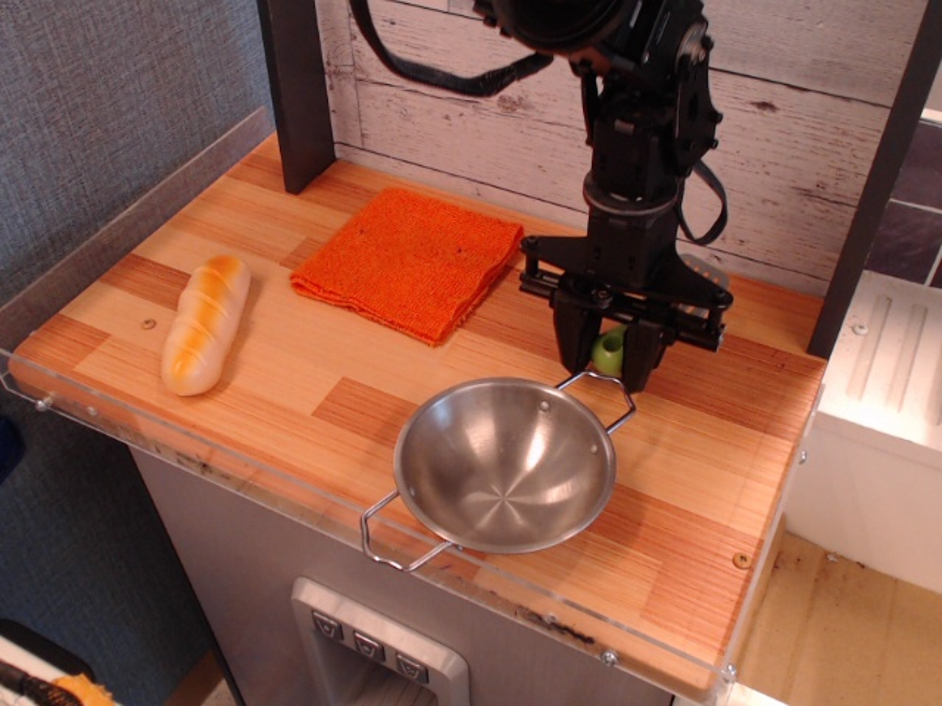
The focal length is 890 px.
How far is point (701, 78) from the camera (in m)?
0.339
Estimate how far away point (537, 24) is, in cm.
26.9
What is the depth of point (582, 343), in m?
0.447
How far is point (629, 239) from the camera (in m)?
0.387
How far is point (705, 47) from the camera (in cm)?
33.1
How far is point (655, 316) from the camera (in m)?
0.410
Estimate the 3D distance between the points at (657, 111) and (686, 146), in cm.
1.9
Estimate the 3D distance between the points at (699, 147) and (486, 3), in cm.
12.0
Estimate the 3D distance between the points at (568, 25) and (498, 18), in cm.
3.9
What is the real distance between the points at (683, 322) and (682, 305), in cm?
1.3
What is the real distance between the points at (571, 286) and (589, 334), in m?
0.037
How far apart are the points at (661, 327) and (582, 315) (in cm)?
4.2
